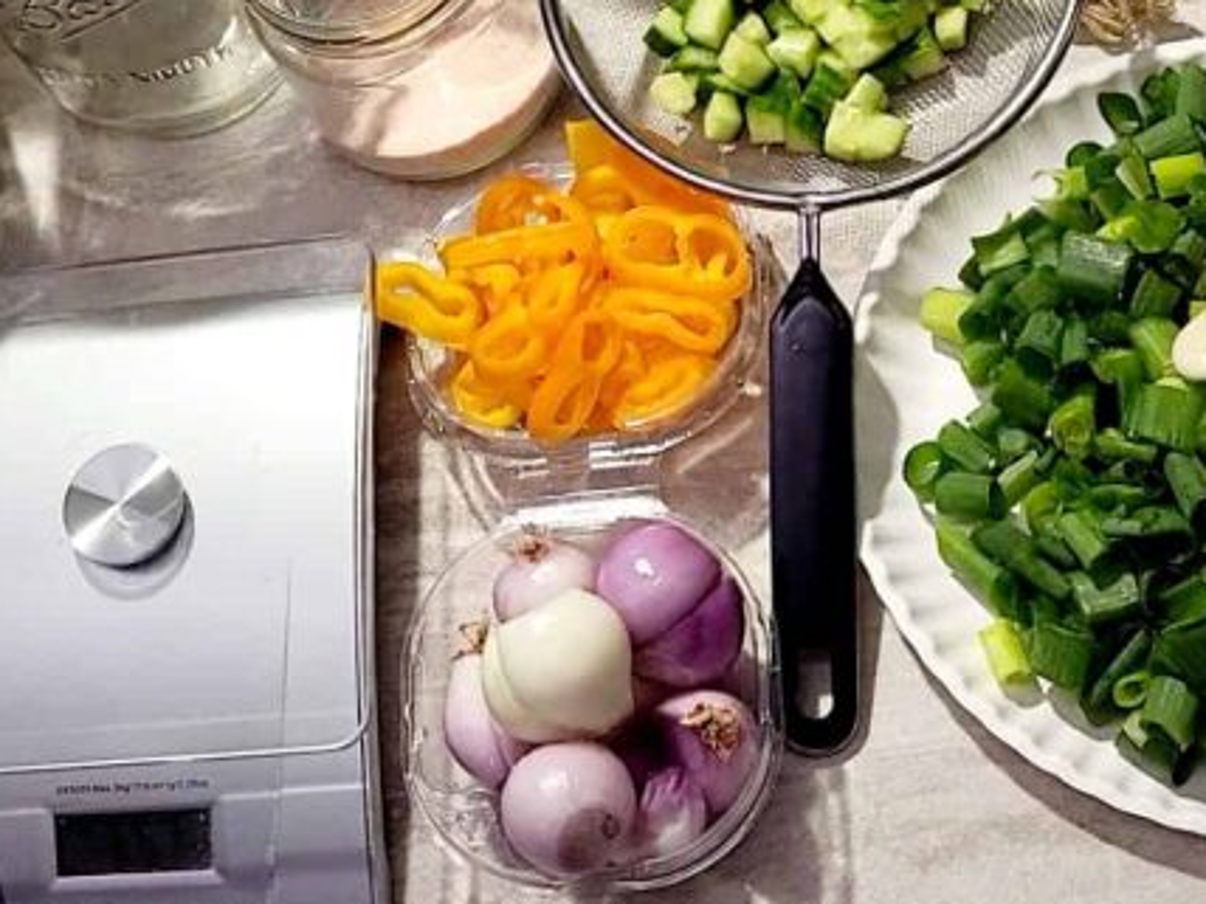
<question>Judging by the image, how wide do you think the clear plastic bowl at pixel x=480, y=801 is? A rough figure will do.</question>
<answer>11 cm.</answer>
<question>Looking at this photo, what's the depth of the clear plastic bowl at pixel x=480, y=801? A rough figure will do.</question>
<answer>89 cm.</answer>
